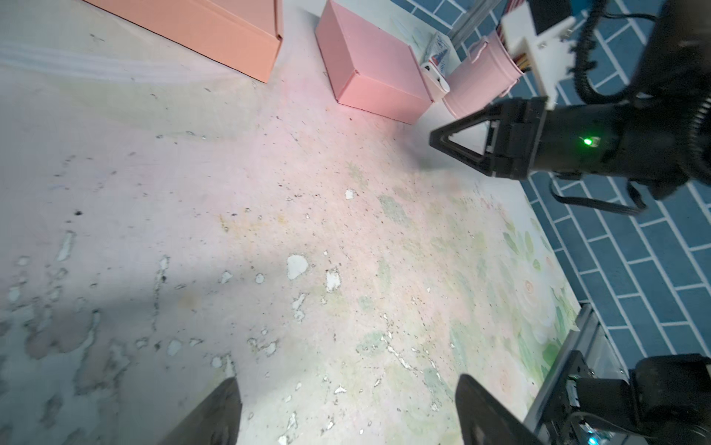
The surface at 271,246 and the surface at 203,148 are 9.0 cm apart.
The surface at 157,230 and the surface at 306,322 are 12.0 cm apart.
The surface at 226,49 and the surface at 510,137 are 27.0 cm apart.
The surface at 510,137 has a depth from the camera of 23.0 cm.
